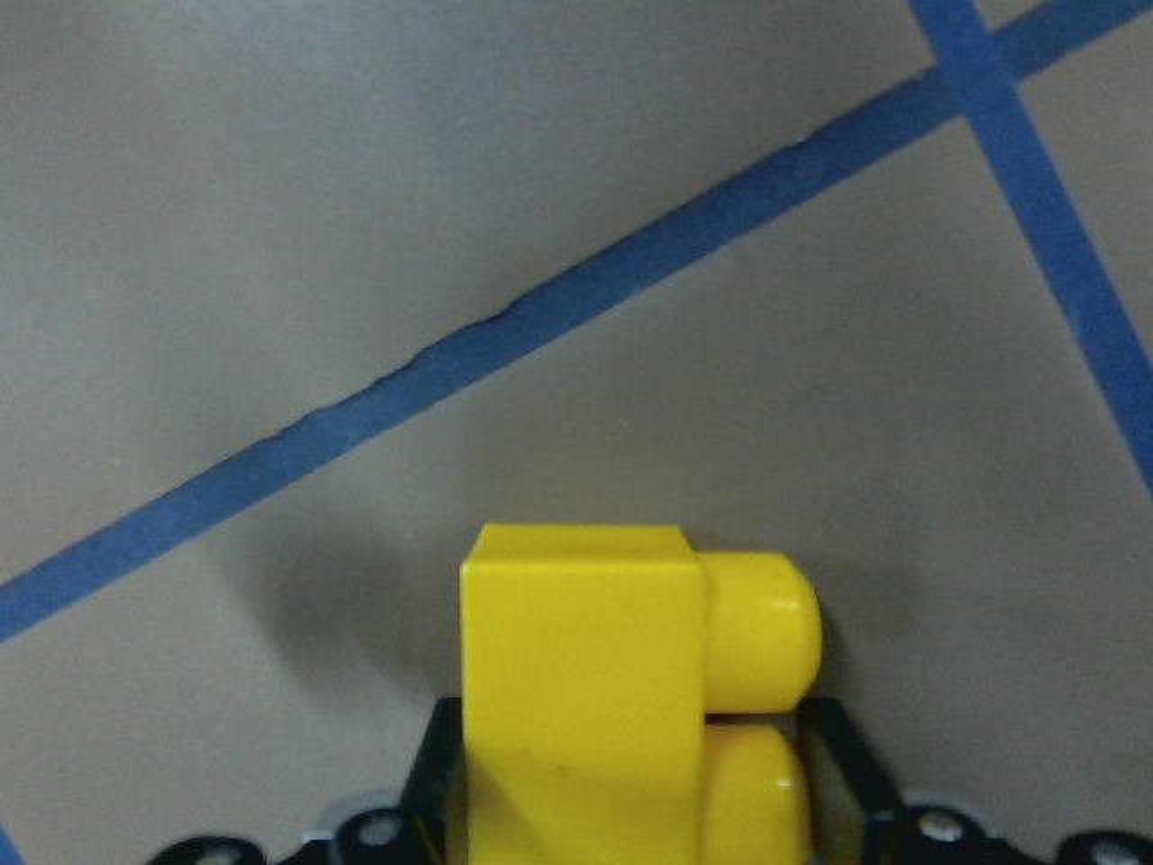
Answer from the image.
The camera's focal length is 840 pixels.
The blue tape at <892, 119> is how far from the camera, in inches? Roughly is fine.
Approx. 6 in
